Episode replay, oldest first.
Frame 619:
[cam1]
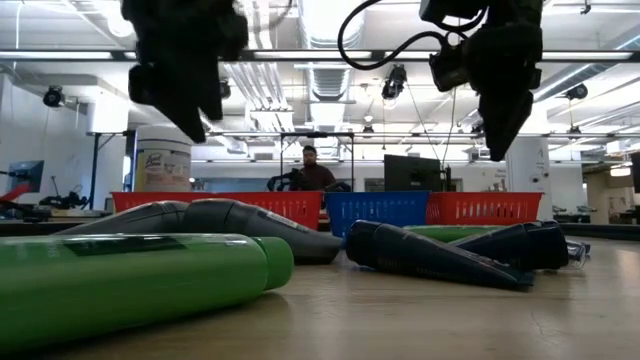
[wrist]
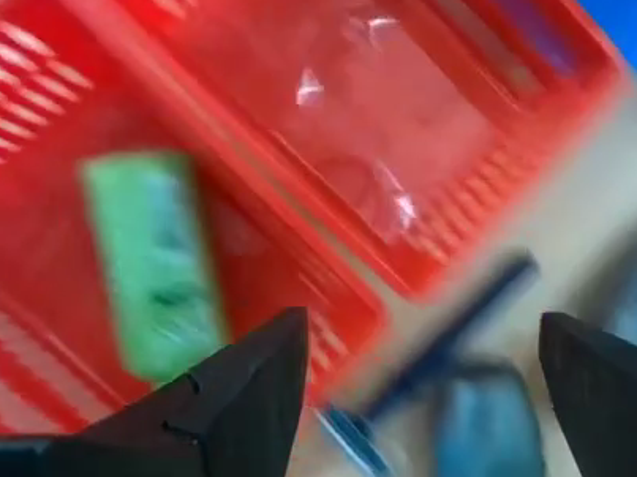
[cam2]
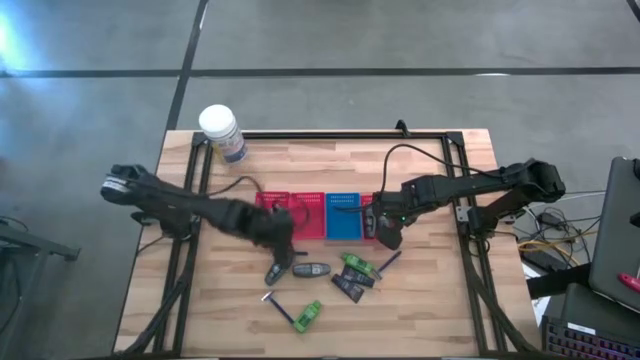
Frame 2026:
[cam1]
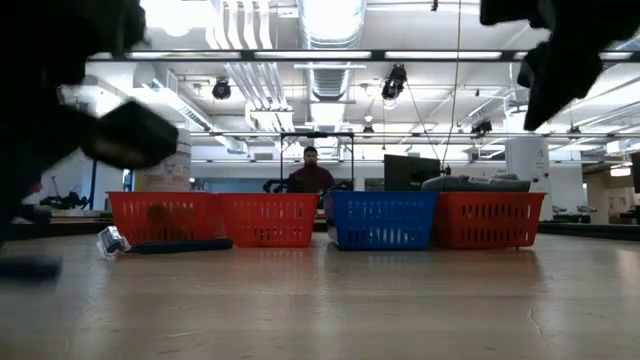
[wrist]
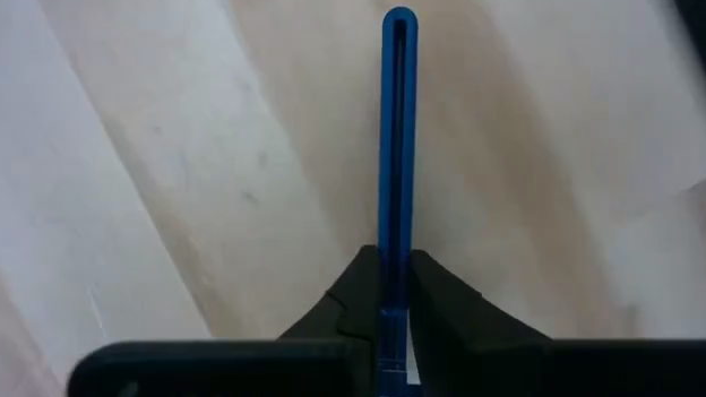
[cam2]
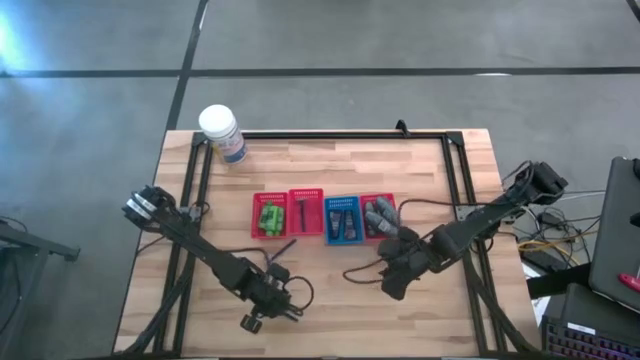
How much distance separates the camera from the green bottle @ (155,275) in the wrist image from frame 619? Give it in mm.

163 millimetres

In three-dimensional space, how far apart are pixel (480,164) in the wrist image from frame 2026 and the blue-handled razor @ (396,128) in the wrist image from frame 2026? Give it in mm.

27 millimetres

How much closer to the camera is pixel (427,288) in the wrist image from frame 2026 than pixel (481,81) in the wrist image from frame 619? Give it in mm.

136 millimetres

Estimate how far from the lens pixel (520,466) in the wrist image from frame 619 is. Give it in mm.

175 millimetres

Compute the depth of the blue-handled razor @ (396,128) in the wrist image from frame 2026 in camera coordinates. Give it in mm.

100 millimetres

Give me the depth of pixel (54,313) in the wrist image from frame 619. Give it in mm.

208 millimetres

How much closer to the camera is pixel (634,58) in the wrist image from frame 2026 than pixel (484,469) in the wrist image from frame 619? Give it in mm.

66 millimetres

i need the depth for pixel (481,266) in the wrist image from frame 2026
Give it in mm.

102 millimetres

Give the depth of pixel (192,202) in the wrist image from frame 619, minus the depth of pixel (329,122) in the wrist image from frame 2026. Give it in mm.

79 millimetres

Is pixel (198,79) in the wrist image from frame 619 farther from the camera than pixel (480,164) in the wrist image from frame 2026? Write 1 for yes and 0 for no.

1

